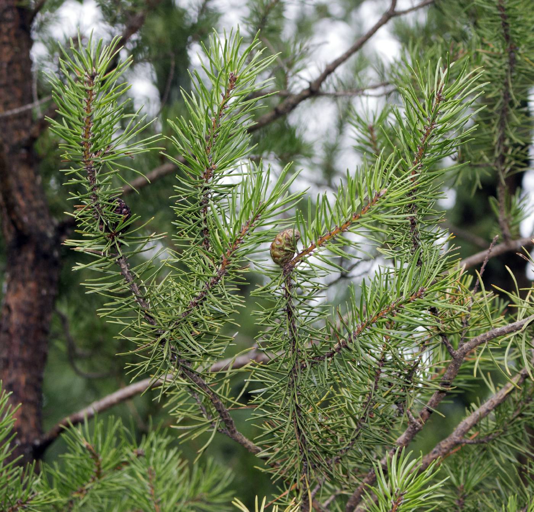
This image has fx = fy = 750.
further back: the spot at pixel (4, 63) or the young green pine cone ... The spot at pixel (4, 63).
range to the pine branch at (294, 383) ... 0.71 m.
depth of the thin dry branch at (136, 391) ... 1.23 m.
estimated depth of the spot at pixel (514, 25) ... 1.04 m.
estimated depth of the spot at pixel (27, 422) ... 1.26 m.
